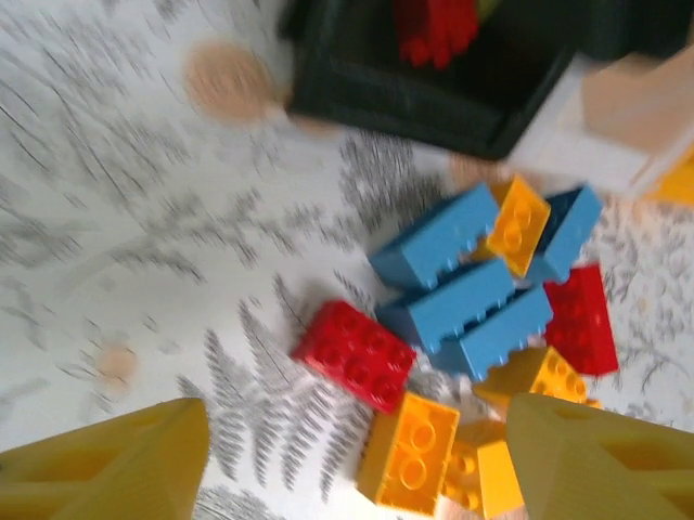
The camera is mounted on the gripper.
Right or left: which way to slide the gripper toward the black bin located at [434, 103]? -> Right.
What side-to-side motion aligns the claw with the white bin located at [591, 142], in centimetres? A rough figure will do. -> Right by 14 cm.
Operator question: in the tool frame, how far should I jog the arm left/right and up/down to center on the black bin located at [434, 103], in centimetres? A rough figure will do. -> Right by 4 cm / up by 5 cm.
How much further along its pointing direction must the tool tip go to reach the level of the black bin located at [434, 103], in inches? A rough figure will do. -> Approximately 5 in.
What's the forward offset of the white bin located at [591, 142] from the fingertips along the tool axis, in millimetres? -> Approximately 178 mm.
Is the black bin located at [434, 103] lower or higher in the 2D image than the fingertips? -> Higher.
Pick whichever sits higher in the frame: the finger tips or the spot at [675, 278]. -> The spot at [675, 278].
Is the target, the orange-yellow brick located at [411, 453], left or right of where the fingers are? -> Right.
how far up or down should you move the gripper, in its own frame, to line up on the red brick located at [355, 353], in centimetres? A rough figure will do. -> Down by 4 cm.
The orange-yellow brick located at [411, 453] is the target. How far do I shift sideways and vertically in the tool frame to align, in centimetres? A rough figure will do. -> Right by 3 cm / down by 9 cm.
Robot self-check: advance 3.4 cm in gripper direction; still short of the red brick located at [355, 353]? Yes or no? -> Yes.
